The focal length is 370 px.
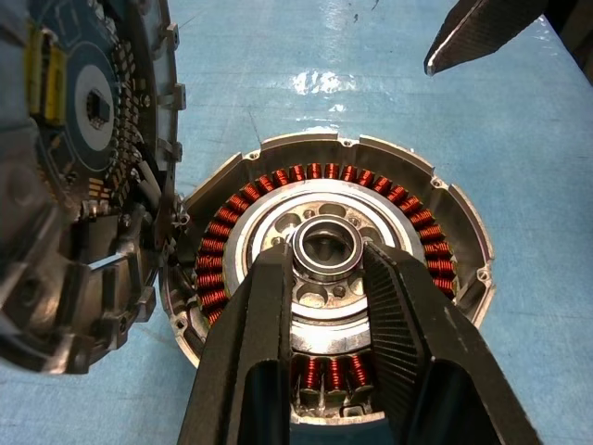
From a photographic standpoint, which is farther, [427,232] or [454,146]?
[454,146]

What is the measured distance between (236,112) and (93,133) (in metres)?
0.13

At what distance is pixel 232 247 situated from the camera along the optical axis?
0.11 meters

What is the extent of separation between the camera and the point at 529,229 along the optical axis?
5.79 inches

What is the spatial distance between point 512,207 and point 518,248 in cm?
2.1

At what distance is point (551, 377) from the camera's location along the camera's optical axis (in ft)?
0.37

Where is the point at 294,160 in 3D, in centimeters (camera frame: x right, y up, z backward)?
(-0.1, 2.4, -13.7)

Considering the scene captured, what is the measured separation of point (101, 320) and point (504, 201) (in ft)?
0.51

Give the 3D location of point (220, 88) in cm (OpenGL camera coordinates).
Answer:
(-4.4, 7.8, -20.9)

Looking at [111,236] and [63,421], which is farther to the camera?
[63,421]

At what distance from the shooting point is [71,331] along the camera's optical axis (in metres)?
0.06

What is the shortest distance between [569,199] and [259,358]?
0.16m

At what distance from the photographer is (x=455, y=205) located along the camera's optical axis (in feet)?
0.38

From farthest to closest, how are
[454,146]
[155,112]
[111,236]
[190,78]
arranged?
1. [190,78]
2. [454,146]
3. [155,112]
4. [111,236]

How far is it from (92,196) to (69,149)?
11mm

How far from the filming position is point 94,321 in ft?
0.21

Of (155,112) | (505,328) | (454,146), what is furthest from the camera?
(454,146)

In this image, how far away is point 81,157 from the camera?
0.219 feet

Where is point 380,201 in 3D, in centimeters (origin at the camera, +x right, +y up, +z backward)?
(2.7, 0.8, -12.1)

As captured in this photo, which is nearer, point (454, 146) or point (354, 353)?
point (354, 353)

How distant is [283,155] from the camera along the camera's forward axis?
0.442 feet

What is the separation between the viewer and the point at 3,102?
0.04m

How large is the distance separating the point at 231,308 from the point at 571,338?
117 millimetres
